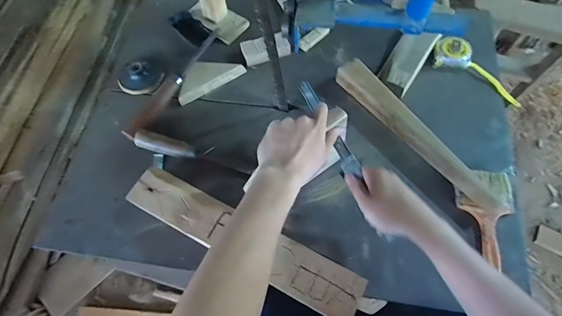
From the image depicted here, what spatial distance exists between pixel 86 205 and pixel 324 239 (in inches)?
16.32

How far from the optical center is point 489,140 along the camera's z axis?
0.624 meters

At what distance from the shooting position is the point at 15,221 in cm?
120.1

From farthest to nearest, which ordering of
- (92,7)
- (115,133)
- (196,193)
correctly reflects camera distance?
1. (92,7)
2. (115,133)
3. (196,193)

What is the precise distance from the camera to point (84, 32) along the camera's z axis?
1462 millimetres

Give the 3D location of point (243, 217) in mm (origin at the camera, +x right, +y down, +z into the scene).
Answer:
(-37, 59, 342)

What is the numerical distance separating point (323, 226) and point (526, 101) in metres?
1.504

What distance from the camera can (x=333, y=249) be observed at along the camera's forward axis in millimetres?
559

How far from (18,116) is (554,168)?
6.851 feet

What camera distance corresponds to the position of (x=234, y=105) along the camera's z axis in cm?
67.5

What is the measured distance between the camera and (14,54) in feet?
4.129

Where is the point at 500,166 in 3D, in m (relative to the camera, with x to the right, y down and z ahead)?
(0.386, 0.015, 0.594)

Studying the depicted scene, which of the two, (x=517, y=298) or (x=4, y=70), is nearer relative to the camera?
(x=517, y=298)

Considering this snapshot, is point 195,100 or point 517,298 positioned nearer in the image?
point 517,298

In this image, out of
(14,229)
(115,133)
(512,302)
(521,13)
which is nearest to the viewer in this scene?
(512,302)

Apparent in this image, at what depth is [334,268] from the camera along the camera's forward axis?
0.503 meters

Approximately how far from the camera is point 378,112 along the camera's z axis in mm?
635

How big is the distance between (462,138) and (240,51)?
47.9 centimetres

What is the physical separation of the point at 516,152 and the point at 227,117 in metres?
1.353

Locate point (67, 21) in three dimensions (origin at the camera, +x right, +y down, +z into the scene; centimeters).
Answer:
(-85.7, -54.7, 140.6)

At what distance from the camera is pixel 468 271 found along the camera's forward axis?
38.7 centimetres

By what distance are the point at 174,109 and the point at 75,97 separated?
36.75 inches
